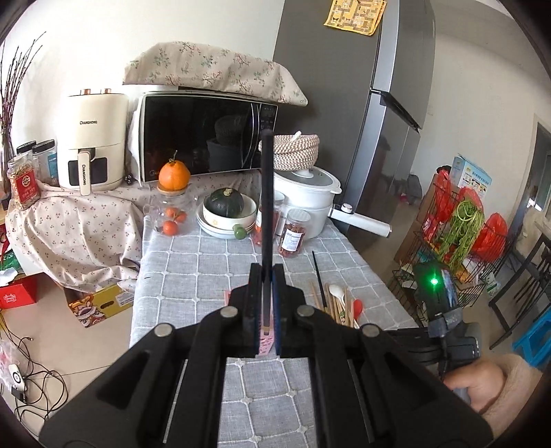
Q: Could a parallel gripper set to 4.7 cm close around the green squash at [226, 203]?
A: No.
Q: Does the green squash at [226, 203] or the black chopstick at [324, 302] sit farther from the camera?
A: green squash
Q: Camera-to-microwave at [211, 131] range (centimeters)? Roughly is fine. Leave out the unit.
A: 58
